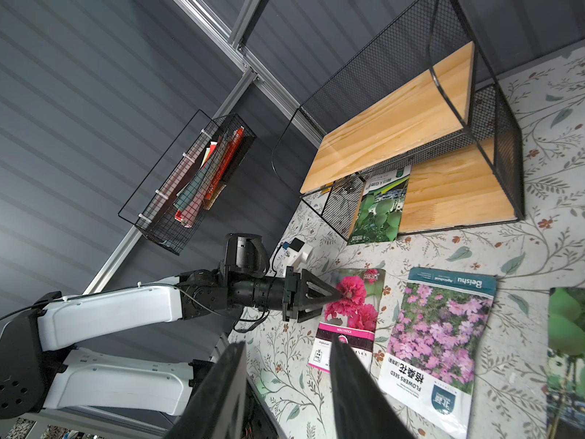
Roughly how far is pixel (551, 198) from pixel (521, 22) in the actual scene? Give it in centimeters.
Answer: About 33.6 centimeters.
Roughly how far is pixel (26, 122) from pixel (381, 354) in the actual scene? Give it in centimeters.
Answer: About 86.0 centimeters.
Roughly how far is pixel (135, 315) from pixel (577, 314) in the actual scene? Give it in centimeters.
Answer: About 53.8 centimeters.
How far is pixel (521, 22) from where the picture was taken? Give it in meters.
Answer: About 0.436 meters.
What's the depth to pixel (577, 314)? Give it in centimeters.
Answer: About 24.3 centimeters.
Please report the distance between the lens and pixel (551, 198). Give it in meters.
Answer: About 0.312 meters.
